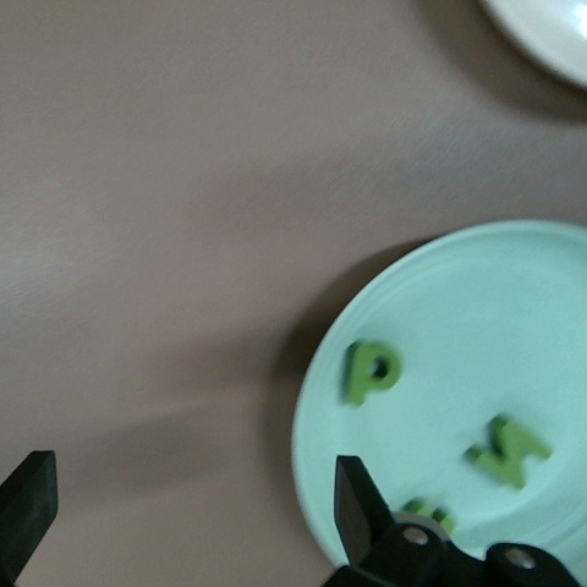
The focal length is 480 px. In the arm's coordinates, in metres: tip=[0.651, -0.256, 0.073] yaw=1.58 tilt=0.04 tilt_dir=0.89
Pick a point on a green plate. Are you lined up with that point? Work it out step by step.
Green plate: at (495, 312)
Spot straight below the gripper: (201, 403)
Error right in the picture ≈ 0.147 m
Error up in the picture ≈ 0.045 m
Picture right, in the arm's axes = (cos(yaw), sin(yaw)) = (cos(1.58), sin(1.58)) = (-0.009, 1.000)
Picture up, in the arm's axes = (-sin(yaw), cos(yaw)) = (-1.000, -0.009)
Move = error right · picture right + error up · picture up = 0.147 · (-0.009, 1.000) + 0.045 · (-1.000, -0.009) = (-0.046, 0.147) m
Target = tip + move = (0.651, -0.256) + (-0.046, 0.147) = (0.605, -0.109) m
Length of the move = √((-0.046)² + 0.147²) = 0.154 m
Lined up (within 0.02 m)? 0.154 ≥ 0.02, so no
